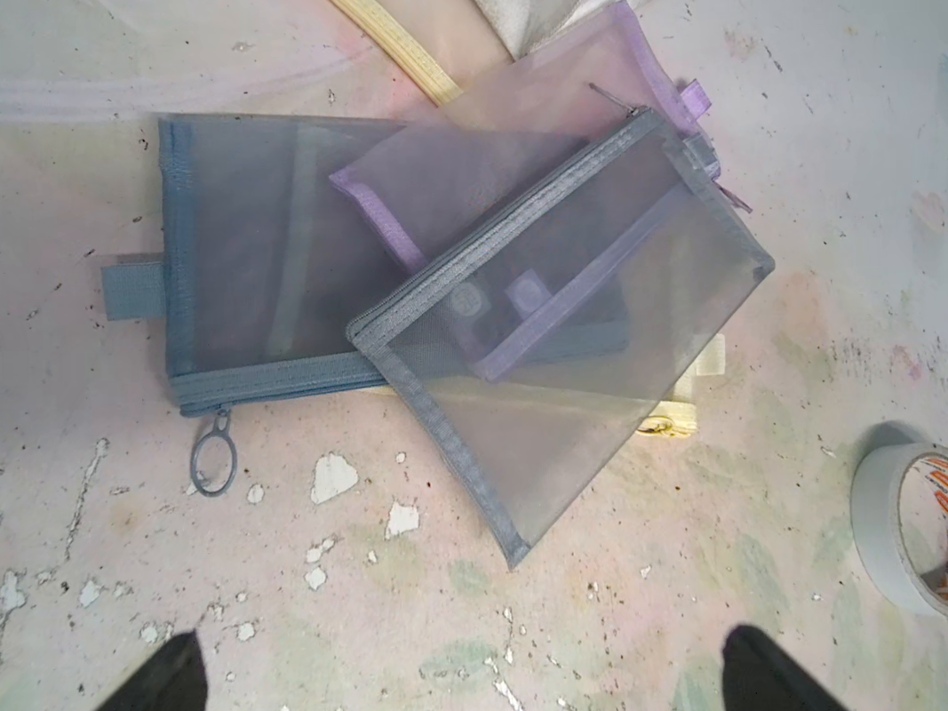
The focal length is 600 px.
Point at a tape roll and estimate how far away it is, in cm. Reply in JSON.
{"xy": [901, 473], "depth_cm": 34.9}
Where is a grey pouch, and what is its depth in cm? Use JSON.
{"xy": [527, 395], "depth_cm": 28.7}
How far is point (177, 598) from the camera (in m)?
0.23
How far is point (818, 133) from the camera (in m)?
0.44
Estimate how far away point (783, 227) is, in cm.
40.2
